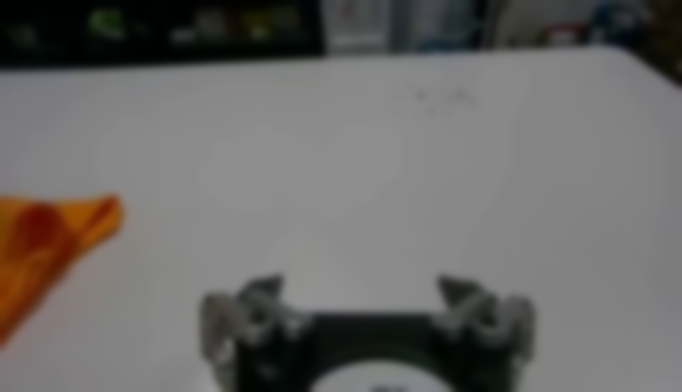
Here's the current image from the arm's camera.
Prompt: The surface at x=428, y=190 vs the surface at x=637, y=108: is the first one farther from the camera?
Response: no

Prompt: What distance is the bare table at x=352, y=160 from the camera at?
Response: About 15.5 in from the camera.

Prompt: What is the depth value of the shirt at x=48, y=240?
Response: It's about 11.9 in away.

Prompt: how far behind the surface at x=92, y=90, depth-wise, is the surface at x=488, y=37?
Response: About 41.2 in further away.

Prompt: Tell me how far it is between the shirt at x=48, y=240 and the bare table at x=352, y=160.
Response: approx 11.6 in

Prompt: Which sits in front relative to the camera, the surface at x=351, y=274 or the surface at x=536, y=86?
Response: The surface at x=351, y=274, I think.

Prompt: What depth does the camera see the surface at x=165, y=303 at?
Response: It's 10.9 in away.

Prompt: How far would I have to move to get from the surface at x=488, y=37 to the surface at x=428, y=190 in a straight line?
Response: That's roughly 62.8 in.

